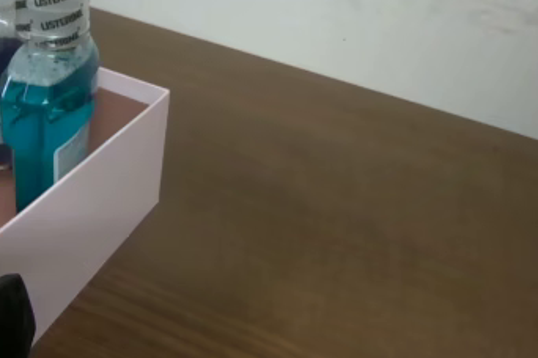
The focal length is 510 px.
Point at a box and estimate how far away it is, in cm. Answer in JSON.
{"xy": [51, 244], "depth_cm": 24.0}
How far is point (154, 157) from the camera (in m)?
0.337
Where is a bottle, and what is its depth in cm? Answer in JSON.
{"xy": [51, 77], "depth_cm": 23.1}
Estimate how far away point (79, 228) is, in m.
0.264
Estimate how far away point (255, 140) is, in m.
0.474
